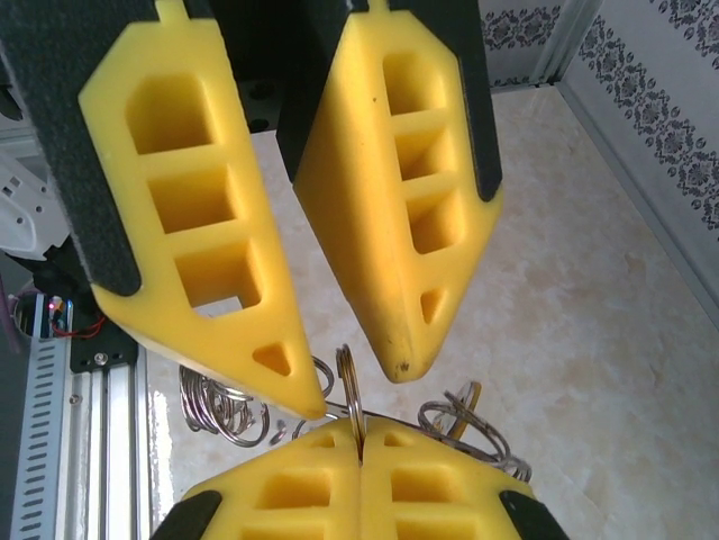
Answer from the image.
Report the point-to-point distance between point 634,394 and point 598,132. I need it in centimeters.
44.4

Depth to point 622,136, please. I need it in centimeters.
71.0

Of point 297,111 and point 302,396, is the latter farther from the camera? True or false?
False

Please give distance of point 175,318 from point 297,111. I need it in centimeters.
6.2

